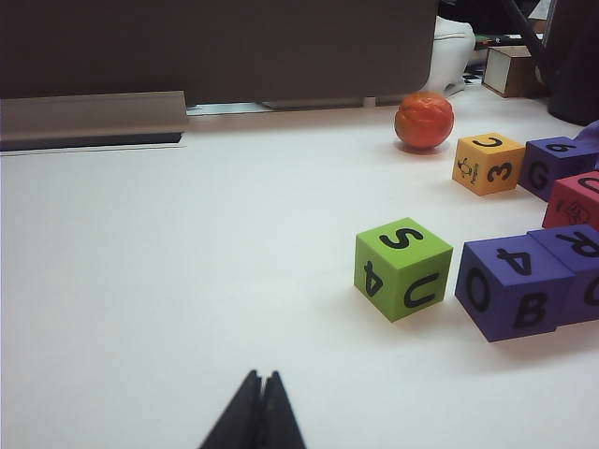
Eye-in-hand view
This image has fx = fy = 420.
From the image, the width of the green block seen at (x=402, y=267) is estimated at 3.2 inches.
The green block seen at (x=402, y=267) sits 11.3 inches from the camera.
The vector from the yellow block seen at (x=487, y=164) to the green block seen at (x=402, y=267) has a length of 9.0 inches.
